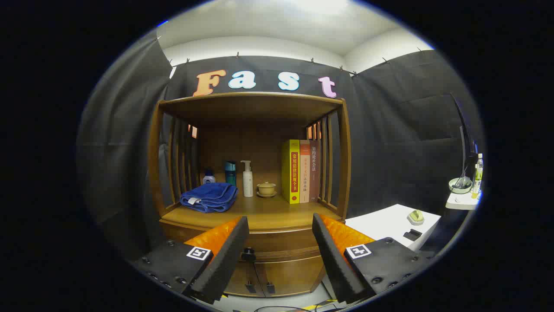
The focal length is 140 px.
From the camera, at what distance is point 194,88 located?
81.2 cm

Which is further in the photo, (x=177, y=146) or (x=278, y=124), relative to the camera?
(x=278, y=124)

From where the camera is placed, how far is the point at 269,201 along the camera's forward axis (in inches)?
21.79

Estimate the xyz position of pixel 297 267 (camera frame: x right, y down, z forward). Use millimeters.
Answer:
(52, 368, 311)

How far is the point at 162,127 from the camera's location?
0.783m

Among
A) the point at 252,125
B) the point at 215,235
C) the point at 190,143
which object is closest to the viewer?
the point at 215,235

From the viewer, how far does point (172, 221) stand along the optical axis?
0.286m

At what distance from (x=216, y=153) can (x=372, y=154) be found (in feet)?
3.801

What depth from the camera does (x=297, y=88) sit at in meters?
1.007

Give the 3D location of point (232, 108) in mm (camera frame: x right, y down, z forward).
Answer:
(-161, -202, 426)

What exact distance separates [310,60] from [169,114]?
146.3 cm

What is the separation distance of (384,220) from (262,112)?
0.785m

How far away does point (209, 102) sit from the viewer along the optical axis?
356 mm

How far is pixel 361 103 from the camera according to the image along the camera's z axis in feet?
3.669

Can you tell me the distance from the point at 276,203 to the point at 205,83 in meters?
1.098

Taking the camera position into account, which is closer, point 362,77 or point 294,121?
point 294,121

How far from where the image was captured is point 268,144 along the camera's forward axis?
2.222 ft

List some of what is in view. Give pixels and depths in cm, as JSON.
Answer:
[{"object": "cabinet", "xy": [277, 260], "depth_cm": 31.1}, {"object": "countertop", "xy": [260, 214], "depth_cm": 41.3}, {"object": "white side table", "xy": [389, 223], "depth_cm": 45.2}]
